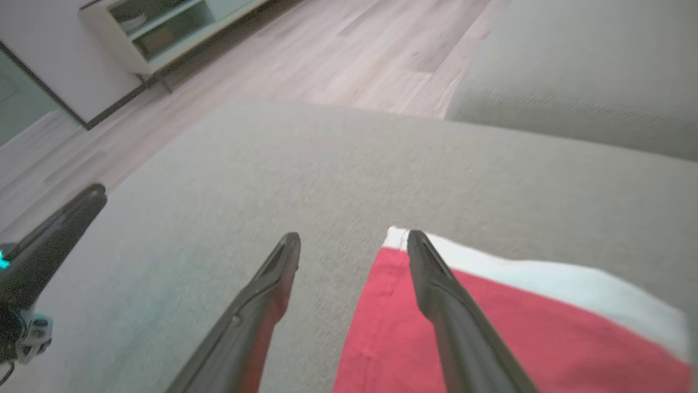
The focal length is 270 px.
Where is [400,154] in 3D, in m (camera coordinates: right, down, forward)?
(0.060, -0.048, 0.317)

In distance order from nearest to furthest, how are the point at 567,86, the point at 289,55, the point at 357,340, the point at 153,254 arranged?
the point at 357,340 → the point at 153,254 → the point at 567,86 → the point at 289,55

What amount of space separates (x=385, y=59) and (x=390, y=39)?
0.741 feet

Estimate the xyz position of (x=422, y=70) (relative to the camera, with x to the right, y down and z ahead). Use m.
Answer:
(0.318, -0.537, 1.196)

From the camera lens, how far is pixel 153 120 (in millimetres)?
1633

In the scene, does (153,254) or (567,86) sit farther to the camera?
(567,86)

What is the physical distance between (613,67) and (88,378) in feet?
2.378

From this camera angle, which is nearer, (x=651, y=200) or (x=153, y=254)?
(x=651, y=200)

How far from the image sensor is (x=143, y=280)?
0.293m

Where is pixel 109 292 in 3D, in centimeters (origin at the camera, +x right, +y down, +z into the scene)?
(-27.9, 11.2, 29.8)

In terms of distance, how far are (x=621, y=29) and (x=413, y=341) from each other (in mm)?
566

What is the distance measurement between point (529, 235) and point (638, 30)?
1.435ft

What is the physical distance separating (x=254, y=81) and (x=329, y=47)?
18.82 inches

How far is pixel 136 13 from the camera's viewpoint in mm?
1626

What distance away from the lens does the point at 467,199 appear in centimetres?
24.7

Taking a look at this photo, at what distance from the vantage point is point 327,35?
1.788 meters

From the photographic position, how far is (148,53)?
1723 mm

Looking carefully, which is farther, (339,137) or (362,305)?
(339,137)

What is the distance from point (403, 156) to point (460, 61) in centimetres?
108.1

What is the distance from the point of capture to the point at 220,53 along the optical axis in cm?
214.9

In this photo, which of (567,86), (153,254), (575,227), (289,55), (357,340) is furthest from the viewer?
(289,55)

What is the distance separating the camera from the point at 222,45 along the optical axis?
7.483ft

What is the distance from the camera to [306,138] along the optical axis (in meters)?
0.392
